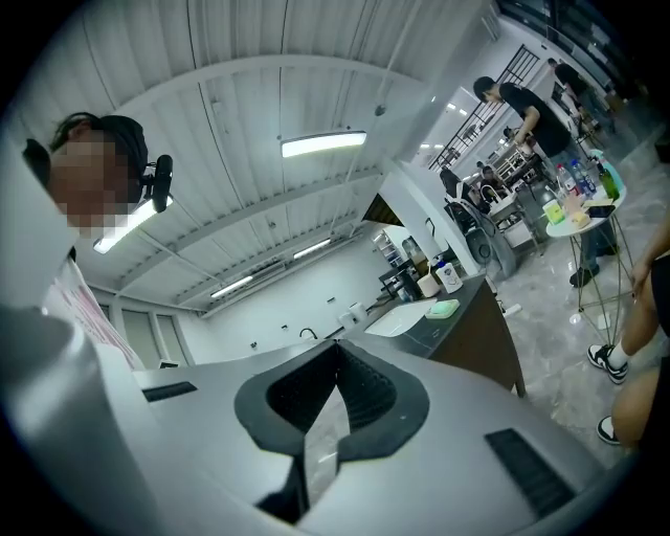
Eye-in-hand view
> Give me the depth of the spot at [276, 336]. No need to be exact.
4.1 m.
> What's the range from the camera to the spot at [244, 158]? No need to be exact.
1.5 m.
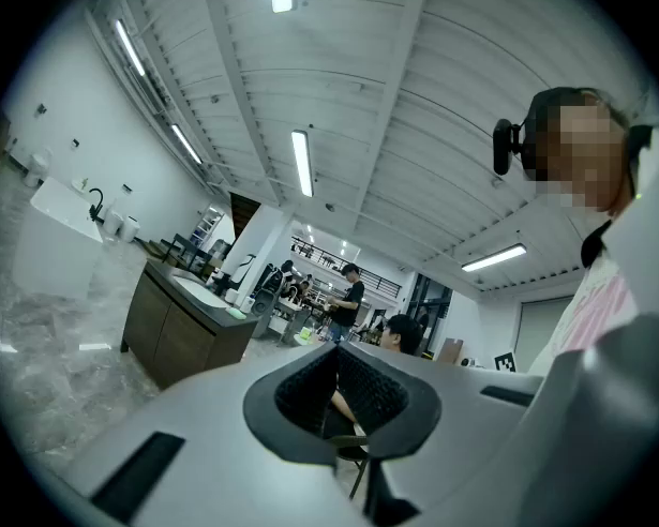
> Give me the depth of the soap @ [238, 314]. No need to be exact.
0.9 m.
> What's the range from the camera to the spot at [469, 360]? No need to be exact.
2.6 m.
